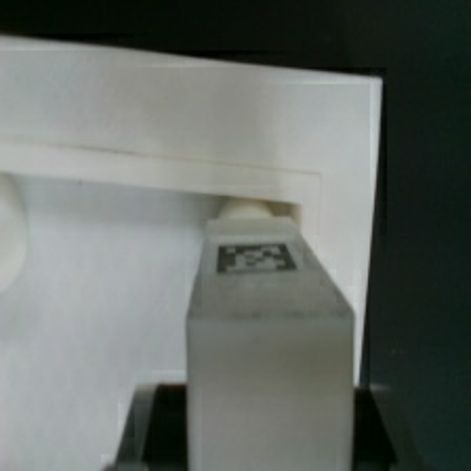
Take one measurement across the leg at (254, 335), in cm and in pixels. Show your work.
Physical span ~ 3.1 cm
Endpoints: (188, 335), (352, 335)
Span in the image = 352 - 188 = 164 px
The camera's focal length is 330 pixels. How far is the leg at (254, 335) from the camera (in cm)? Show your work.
Distance = focal length * physical span / span in the image = 330 * 3.1 / 164 = 6.2 cm
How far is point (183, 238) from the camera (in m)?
0.15
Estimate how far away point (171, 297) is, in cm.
15.7
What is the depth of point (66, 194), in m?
0.15
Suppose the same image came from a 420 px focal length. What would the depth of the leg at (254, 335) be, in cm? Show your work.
Distance = focal length * physical span / span in the image = 420 * 3.1 / 164 = 7.9 cm
